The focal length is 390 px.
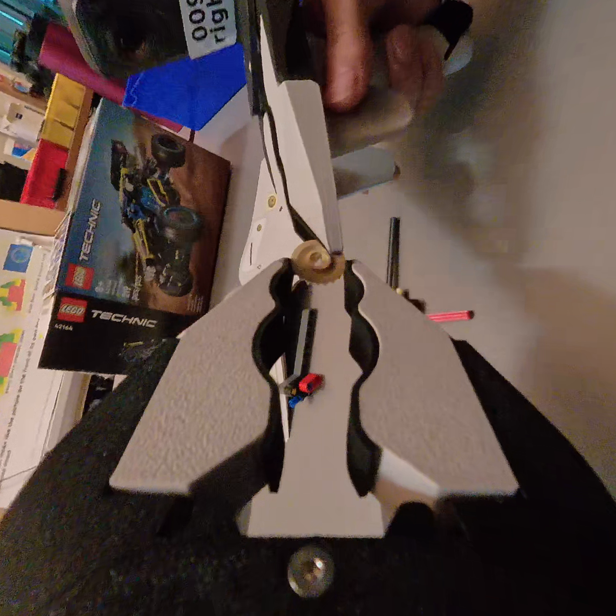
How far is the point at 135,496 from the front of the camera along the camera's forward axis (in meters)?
0.063

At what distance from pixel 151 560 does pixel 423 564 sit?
3.6cm

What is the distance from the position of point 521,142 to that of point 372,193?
0.325 ft

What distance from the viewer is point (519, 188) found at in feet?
0.623

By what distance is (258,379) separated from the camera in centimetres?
8.5

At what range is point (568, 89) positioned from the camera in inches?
7.14

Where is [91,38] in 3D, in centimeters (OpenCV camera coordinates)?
(-10.1, -12.8, 18.4)

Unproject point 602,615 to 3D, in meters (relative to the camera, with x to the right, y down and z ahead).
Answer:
(0.038, 0.039, 0.049)

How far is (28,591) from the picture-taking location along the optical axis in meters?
0.052

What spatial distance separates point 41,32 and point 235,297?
0.643 meters

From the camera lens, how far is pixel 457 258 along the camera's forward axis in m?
0.209

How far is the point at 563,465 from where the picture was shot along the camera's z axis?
0.067 metres

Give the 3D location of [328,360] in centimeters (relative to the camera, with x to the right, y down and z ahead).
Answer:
(1.5, 3.6, 26.9)

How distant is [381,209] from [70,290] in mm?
278

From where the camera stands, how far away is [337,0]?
0.519ft

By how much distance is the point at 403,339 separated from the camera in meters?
0.096

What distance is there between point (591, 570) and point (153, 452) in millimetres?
70

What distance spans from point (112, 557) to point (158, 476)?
13mm
